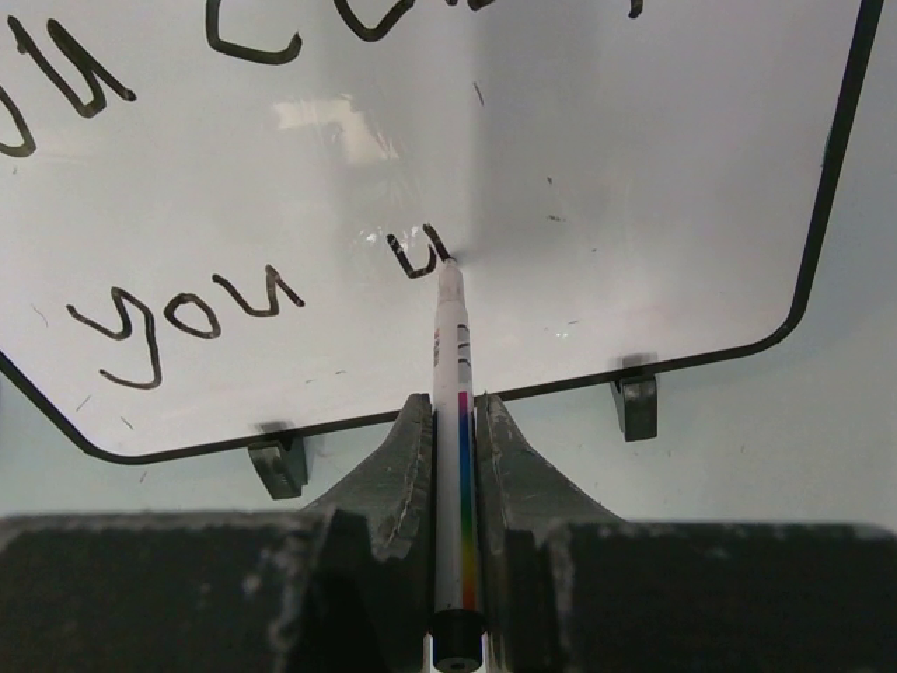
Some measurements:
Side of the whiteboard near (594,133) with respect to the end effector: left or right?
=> right
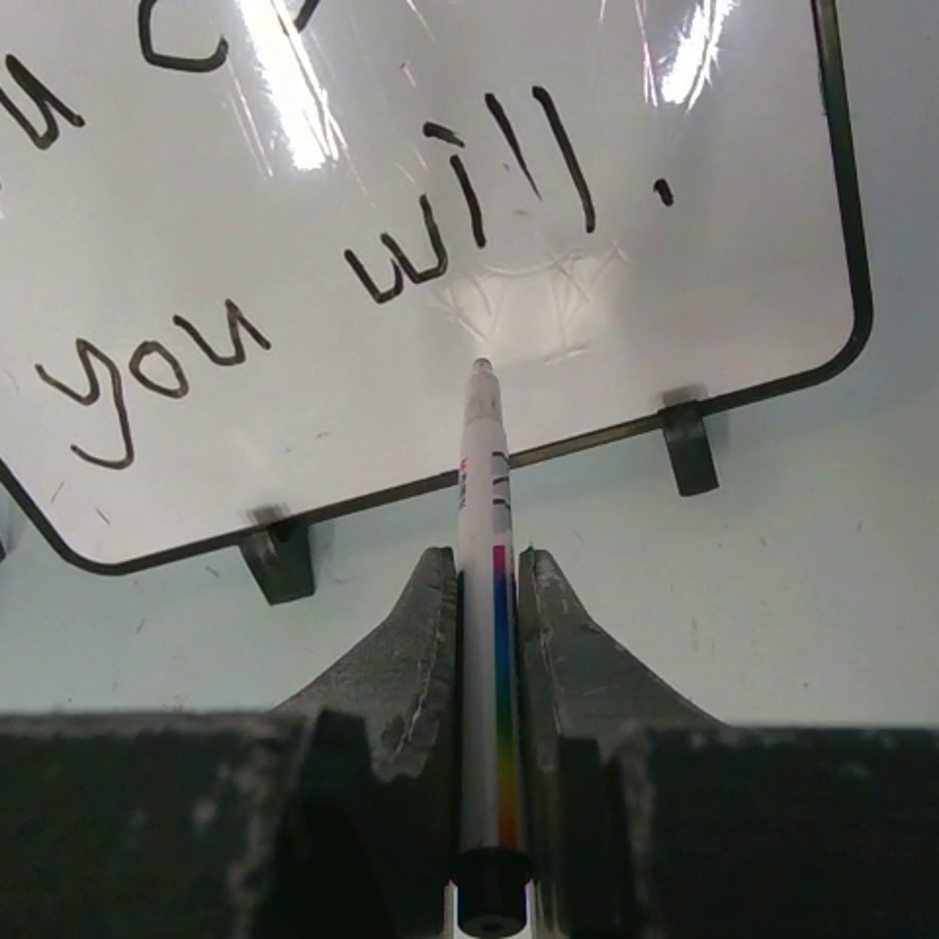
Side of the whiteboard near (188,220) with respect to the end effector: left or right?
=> left
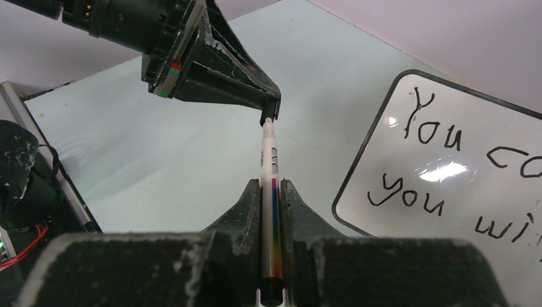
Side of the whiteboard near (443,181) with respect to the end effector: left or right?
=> right
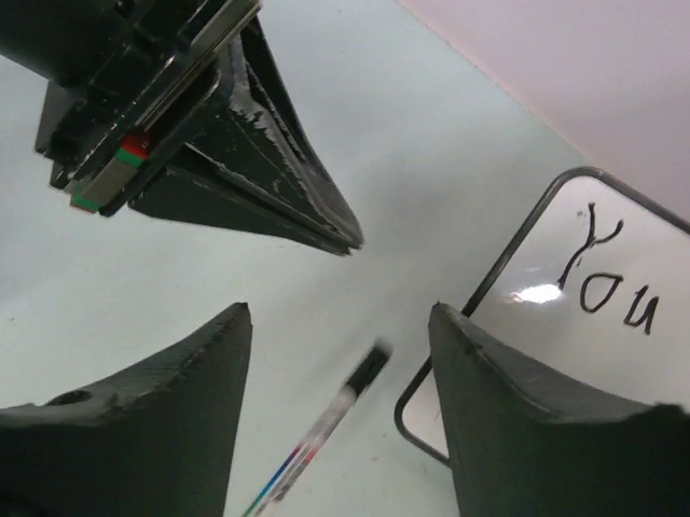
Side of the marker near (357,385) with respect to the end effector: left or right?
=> right
